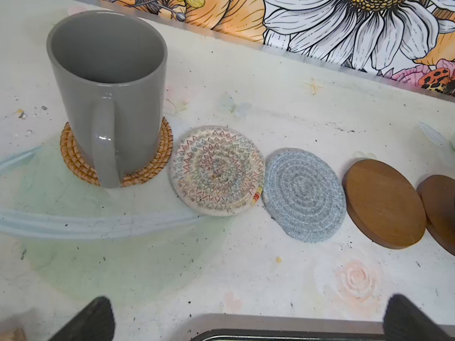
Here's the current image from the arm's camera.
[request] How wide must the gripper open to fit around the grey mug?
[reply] 3.0 inches
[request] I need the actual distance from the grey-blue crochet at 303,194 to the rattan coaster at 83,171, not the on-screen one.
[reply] 8.9 inches
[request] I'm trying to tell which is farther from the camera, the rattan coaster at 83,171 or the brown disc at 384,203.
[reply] The brown disc
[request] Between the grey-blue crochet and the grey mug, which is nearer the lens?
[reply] The grey mug
